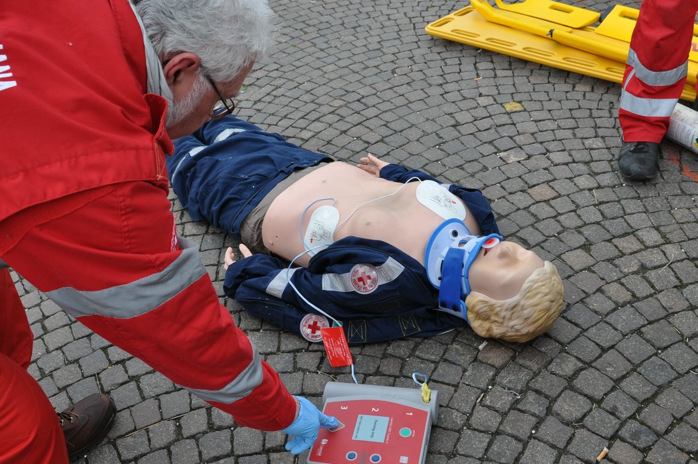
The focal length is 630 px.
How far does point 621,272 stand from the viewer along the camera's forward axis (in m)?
3.37

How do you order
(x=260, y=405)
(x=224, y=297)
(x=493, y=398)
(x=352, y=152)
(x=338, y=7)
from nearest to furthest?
(x=260, y=405) → (x=493, y=398) → (x=224, y=297) → (x=352, y=152) → (x=338, y=7)

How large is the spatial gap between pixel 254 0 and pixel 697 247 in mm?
2799

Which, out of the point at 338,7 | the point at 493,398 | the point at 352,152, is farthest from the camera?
the point at 338,7

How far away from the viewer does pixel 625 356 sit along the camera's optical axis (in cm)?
297

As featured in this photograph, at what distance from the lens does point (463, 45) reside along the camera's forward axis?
5.53 m

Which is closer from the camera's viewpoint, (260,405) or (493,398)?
(260,405)

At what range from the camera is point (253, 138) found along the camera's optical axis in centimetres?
418

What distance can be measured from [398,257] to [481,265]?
0.41 metres

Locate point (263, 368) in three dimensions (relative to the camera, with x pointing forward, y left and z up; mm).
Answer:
(2155, 286, -461)

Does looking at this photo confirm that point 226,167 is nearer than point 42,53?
No

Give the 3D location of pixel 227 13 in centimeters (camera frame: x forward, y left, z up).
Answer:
(191, 35, 64)

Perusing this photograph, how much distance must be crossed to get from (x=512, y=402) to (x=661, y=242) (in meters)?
1.43

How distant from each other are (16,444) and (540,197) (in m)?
3.05

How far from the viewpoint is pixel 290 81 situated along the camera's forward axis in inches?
212

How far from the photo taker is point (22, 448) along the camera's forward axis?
212cm

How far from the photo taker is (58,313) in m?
3.69

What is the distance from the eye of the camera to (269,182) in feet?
12.6

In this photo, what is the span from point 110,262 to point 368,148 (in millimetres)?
3030

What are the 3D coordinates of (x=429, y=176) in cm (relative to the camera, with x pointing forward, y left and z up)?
(376, -48, 33)

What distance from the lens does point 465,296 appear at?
3.05 metres

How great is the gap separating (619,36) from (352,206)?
2874 mm
